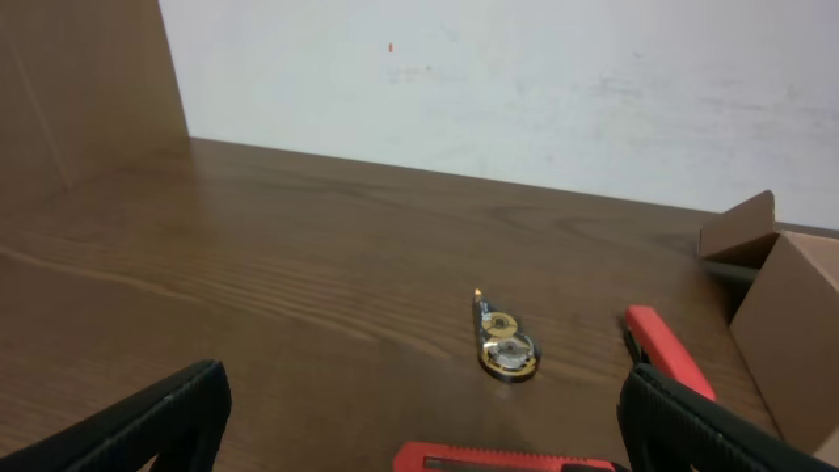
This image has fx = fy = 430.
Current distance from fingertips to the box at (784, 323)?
Roughly 33.3cm
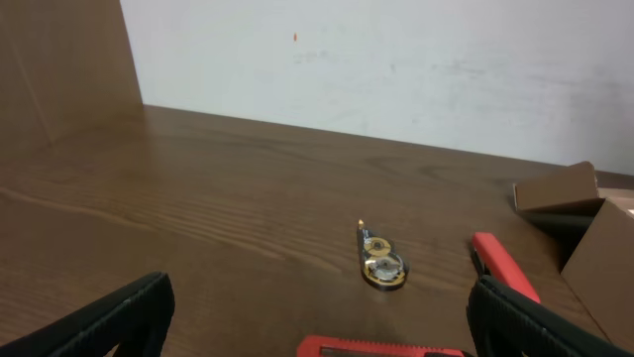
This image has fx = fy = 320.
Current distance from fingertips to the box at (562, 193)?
Roughly 35.7cm
